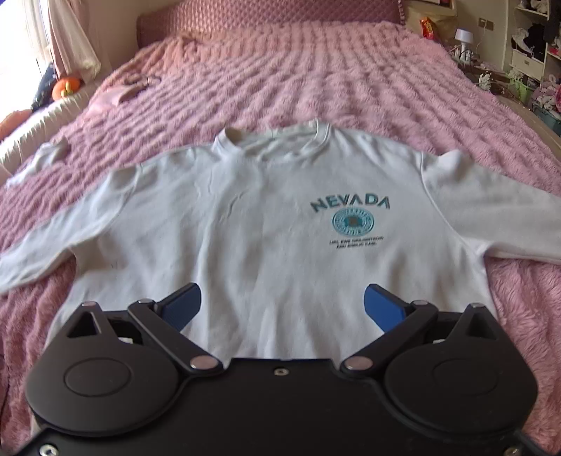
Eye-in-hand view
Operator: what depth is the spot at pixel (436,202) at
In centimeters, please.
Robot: 27 centimetres.
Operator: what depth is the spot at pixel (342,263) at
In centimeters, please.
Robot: 23 centimetres.
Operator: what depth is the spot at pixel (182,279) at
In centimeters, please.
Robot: 24 centimetres.
